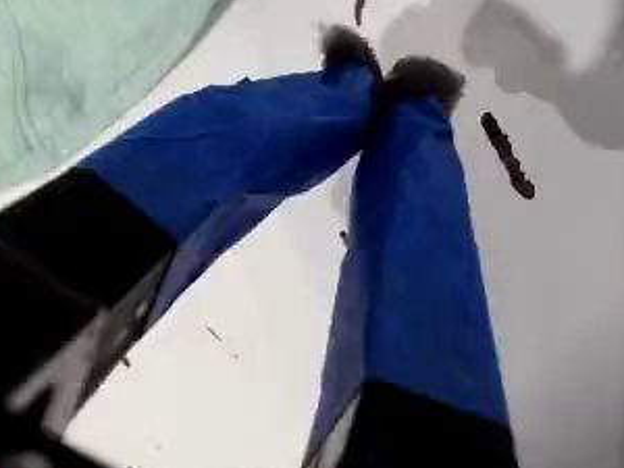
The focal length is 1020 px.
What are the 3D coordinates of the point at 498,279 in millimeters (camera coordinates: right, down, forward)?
(34, 8, 185)

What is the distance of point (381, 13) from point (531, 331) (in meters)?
0.065

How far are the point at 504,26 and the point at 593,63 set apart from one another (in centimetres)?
1.8

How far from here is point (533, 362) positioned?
0.604 feet

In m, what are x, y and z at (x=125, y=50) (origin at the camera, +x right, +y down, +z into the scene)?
(-0.042, -0.041, 0.231)

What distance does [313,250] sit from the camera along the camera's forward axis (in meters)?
0.213

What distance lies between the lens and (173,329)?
0.803 ft

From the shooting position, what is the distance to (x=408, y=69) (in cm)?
18.8

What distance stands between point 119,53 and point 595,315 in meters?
0.122

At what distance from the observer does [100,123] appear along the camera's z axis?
0.794ft

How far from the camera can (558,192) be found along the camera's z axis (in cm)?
17.4

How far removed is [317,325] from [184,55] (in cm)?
6.5

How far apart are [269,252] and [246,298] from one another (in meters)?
0.014

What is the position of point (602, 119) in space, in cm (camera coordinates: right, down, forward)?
(4.8, -1.9, 16.7)

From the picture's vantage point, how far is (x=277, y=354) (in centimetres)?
22.5

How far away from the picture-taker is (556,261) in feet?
0.581

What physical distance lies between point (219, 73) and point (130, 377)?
3.33 inches

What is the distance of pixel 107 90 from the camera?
0.238m
